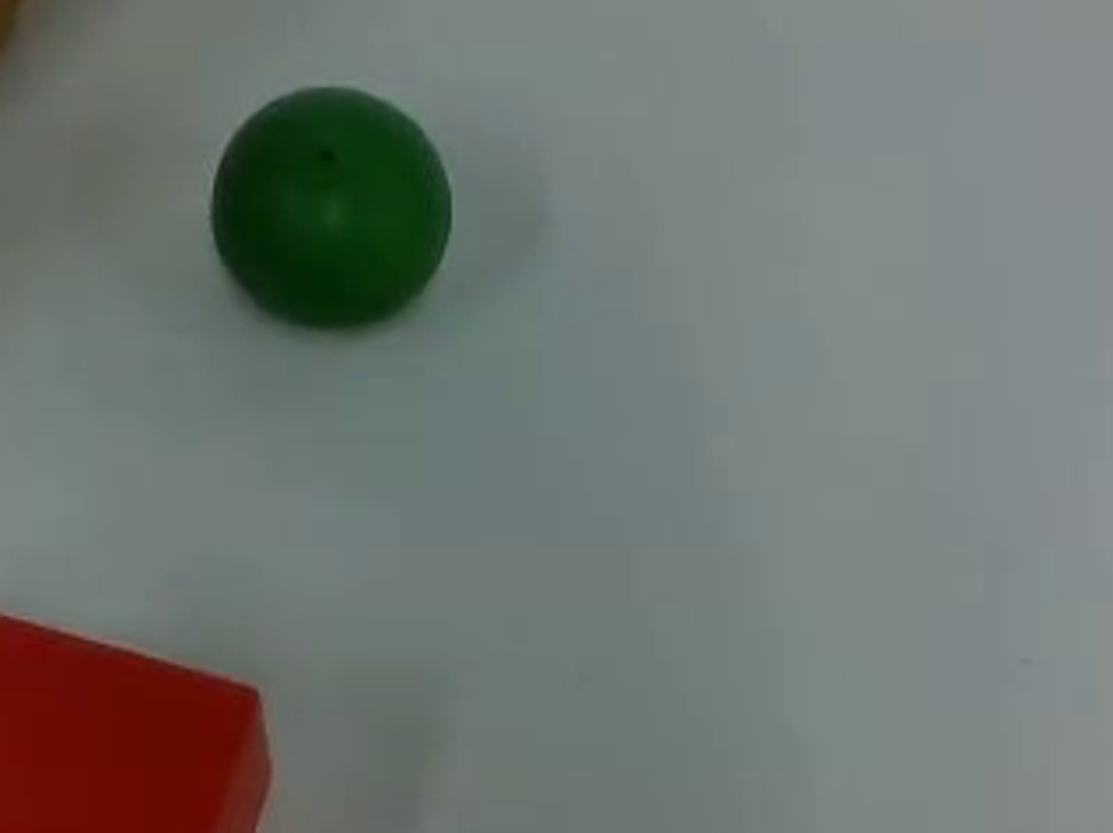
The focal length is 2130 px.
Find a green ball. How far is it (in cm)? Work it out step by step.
Pixel: (330, 201)
Opposite edges: (211, 208), (449, 208)
Size in the image = 449 - 211 = 238 px
Physical size ≈ 4.4 cm
Distance from the camera = focal length × physical size / size in the image = 2130 × 4.4 / 238 = 39.4 cm
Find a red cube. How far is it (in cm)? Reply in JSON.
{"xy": [75, 824], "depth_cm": 33.5}
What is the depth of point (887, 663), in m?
0.394
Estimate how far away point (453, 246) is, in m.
0.423
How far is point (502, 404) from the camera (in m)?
0.412
